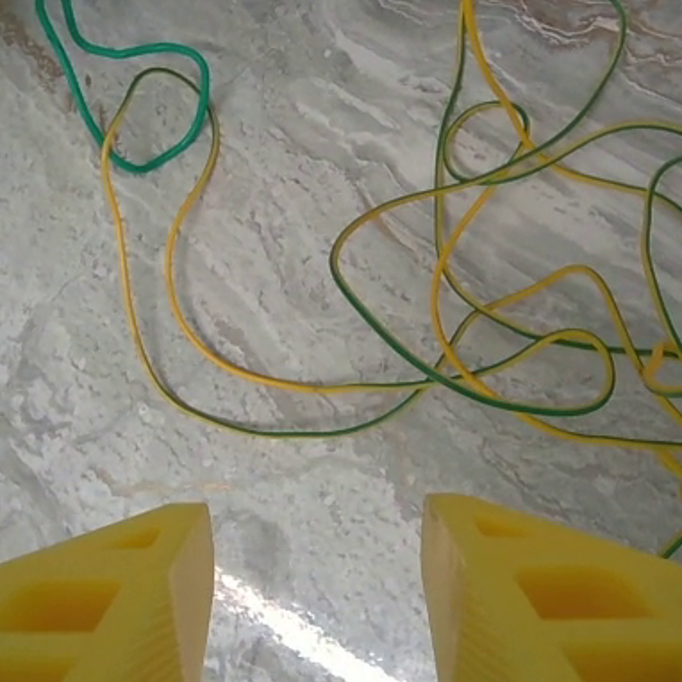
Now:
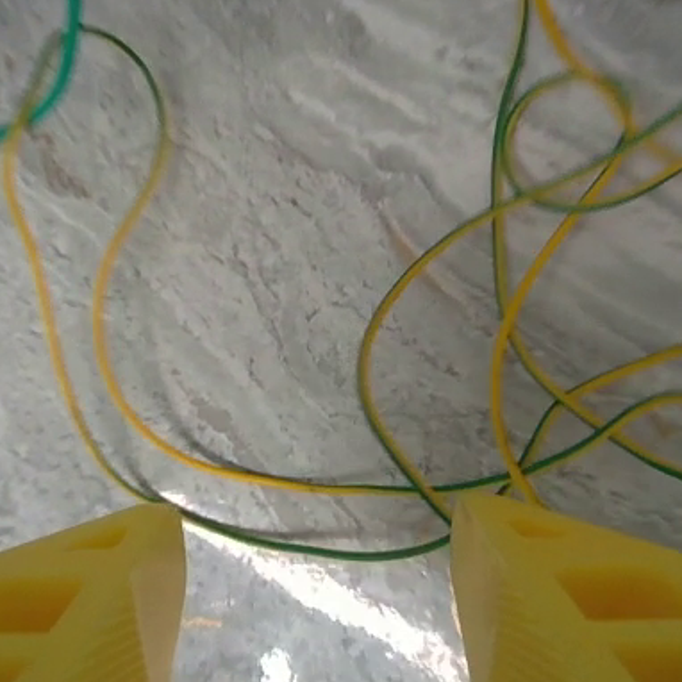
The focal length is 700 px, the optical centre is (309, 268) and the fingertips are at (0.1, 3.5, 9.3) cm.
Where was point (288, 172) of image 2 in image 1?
[293, 160]
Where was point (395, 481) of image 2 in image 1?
[362, 378]
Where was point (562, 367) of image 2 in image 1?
[481, 294]
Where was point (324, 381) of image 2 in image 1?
[313, 306]
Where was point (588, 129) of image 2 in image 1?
[500, 132]
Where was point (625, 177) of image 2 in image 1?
[524, 163]
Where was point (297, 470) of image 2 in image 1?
[291, 371]
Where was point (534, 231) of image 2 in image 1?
[464, 201]
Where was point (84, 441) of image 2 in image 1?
[135, 354]
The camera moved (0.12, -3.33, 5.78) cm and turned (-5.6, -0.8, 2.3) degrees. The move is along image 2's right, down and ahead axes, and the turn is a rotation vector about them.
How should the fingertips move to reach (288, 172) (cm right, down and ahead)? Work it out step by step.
Same point in image 1: (293, 160)
Lens distortion: small
With the camera's turn undone = (293, 160) rotated by (5.6, 0.8, -2.3) degrees = (297, 89)
Parallax in y = 89 - 172 = -83 px
Pixels from centre = 89 - 268 = -179 px
Depth = (focal length * move down - pixels from centre * move ahead) / parallax = (700 * (-3.33) - (-179) * 5.78) / (-83) = (-2331 - (-1034.62)) / (-83) = -1296.38 / (-83) = 15.6 cm
Right of the camera = (x - centre x) * depth / focal length = (288 - 309) * 15.6 / 700 = -0.5 cm
Down from the camera = (y - centre y) * depth / focal length = (172 - 268) * 15.6 / 700 = -2.1 cm
From the fingertips = (right, down, depth) - fingertips = (-0.5, -2.1, 15.6) - (0.1, 3.5, 9.3) = (-0.6, -5.6, 6.3) cm
Would the fingertips close on that exact spot? no
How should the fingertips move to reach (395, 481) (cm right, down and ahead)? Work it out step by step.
Same point in image 1: (362, 378)
Lens distortion: small
With the camera's turn undone = (362, 378) rotated by (5.6, 0.8, -2.3) degrees = (374, 306)
Parallax in y = 306 - 481 = -175 px
Pixels from centre = 306 - 268 = 38 px
Depth = (focal length * move down - pixels from centre * move ahead) / parallax = (700 * (-3.33) - 38 * 5.78) / (-175) = (-2331 - 219.64) / (-175) = -2550.64 / (-175) = 14.6 cm
Right of the camera = (x - centre x) * depth / focal length = (395 - 309) * 14.6 / 700 = 1.8 cm
Down from the camera = (y - centre y) * depth / focal length = (481 - 268) * 14.6 / 700 = 4.4 cm
From the fingertips = (right, down, depth) - fingertips = (1.8, 4.4, 14.6) - (0.1, 3.5, 9.3) = (1.7, 0.9, 5.3) cm
Would the fingertips close on that exact spot? no
